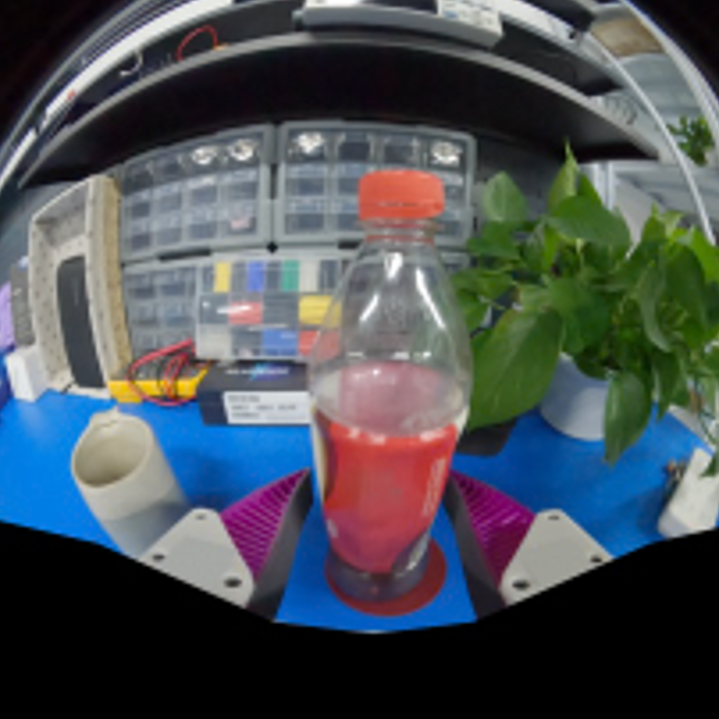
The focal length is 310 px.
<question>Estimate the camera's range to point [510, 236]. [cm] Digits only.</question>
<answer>22.8</answer>
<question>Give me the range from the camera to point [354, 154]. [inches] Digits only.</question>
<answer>14.0</answer>
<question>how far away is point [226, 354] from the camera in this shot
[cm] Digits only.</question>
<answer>38.4</answer>
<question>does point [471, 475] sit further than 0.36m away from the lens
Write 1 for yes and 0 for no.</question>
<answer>0</answer>
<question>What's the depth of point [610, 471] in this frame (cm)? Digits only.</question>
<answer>24.4</answer>
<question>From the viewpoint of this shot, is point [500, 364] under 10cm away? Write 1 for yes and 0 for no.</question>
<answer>0</answer>
